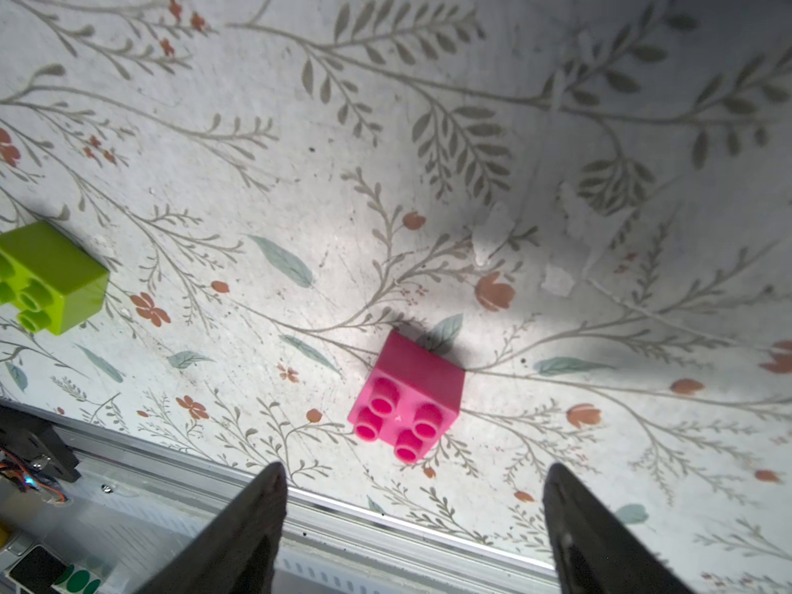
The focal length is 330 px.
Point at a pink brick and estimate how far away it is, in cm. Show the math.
Pixel: (405, 411)
Edges: (386, 442), (434, 355)
Size in pixels = √((434 − 386)² + (442 − 355)²) = 99 px
Real size ≈ 3.5 cm
Distance = focal length × real size / size in pixels = 330 × 3.5 / 99 = 11.7 cm
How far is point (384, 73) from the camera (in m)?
0.082
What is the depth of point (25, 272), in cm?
12.8
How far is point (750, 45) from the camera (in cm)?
6.4
